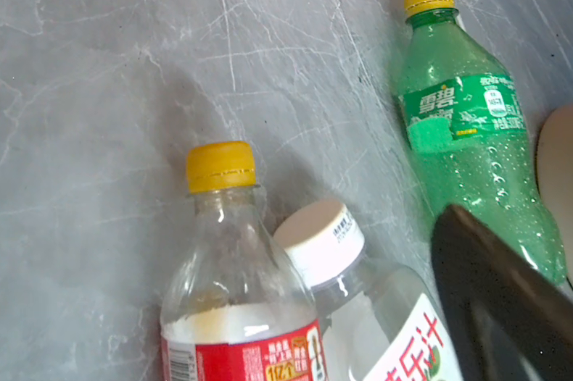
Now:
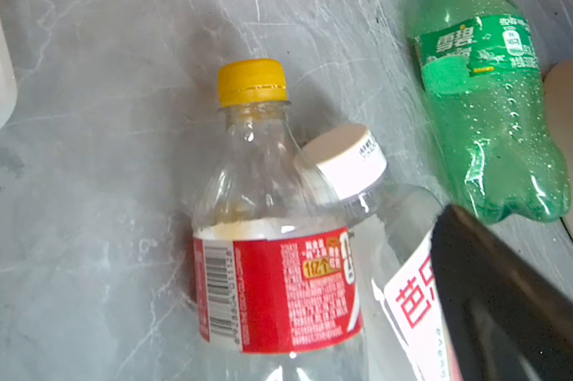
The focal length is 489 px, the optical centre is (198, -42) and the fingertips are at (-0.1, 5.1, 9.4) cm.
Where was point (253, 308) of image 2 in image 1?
out of view
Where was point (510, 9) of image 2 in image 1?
[492, 66]
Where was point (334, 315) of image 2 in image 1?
out of view
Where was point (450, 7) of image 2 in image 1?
[433, 65]
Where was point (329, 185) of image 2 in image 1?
[300, 272]
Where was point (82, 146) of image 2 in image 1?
[48, 240]
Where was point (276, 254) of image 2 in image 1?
[238, 359]
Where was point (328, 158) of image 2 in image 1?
[299, 242]
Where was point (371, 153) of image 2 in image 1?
[347, 233]
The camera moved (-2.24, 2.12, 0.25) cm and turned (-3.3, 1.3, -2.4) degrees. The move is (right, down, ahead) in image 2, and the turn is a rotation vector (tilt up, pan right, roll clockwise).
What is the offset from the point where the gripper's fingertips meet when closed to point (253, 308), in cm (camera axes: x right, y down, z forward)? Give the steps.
Match in image 1: out of view, so can't triangulate
Depth ≈ 16.5 cm
Right of the camera ≈ 1.9 cm
Down from the camera ≈ 11.1 cm
Offset = (right, down, depth) - fingertips = (1.9, 11.1, 16.5) - (-0.1, 5.1, 9.4) = (2.0, 6.0, 7.1) cm
If I closed now, would that point be between the fingertips? no
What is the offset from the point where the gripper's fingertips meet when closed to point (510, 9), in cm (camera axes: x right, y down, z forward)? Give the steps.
Match in image 1: (492, 66)
Lens distortion: small
Without the rotation = (492, 66) rotated by (3.3, -1.3, 2.4) degrees = (470, 47)
Parallax in x = 470 - 510 = -40 px
Pixels from centre = 470 - 198 = 272 px
Depth = (focal length × move right - pixels from centre × move ahead) / parallax = (489 × (-2.24) - 272 × 0.25) / (-40) = (-1095.36 - 68) / (-40) = -1163.36 / (-40) = 29.1 cm
Right of the camera ≈ 18.6 cm
Down from the camera ≈ 2.8 cm
Offset = (right, down, depth) - fingertips = (18.6, 2.8, 29.1) - (-0.1, 5.1, 9.4) = (18.7, -2.3, 19.7) cm
If I closed now, would that point be between the fingertips? no
